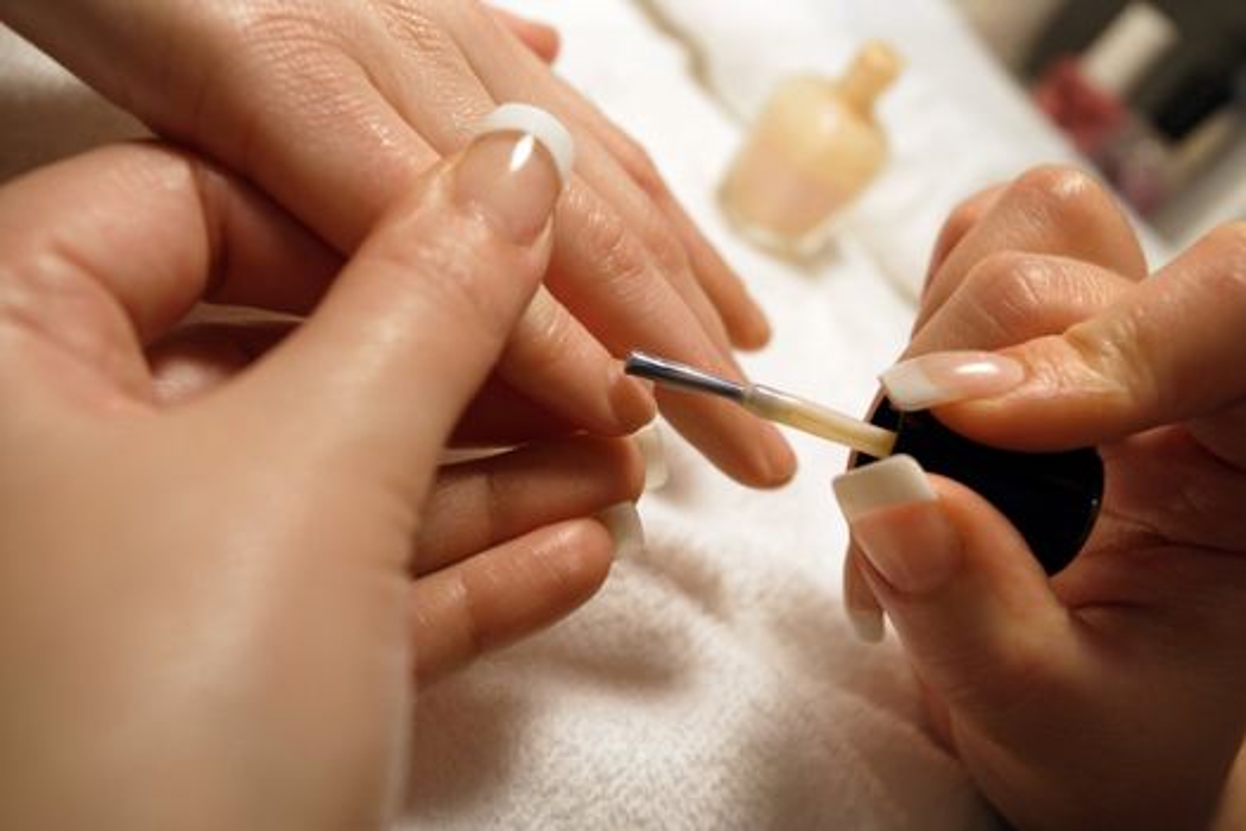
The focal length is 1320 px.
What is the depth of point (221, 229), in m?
0.171
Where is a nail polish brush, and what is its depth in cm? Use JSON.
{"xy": [943, 452], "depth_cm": 16.8}
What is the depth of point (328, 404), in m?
0.132
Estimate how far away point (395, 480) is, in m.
0.135
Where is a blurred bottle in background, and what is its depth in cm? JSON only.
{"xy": [810, 155], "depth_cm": 28.0}
